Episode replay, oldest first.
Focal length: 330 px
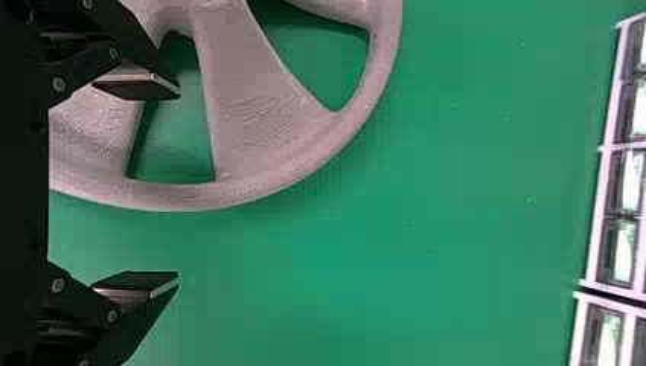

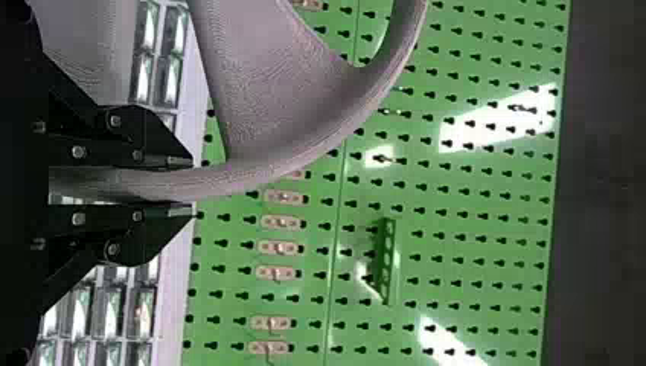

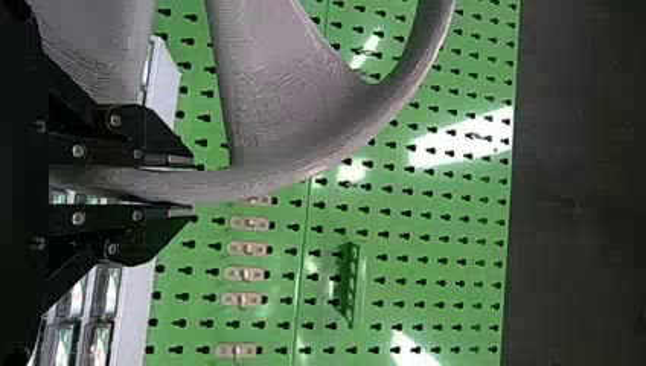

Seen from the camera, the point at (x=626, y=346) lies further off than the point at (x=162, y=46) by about 41 cm.
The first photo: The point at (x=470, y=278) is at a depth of 31 cm.
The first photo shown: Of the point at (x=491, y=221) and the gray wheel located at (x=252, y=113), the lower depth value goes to the gray wheel located at (x=252, y=113).
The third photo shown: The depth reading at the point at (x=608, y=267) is 92 cm.
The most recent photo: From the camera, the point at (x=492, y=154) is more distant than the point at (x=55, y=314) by 35 cm.
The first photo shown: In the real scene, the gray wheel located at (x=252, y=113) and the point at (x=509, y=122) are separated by 26 cm, point to point.
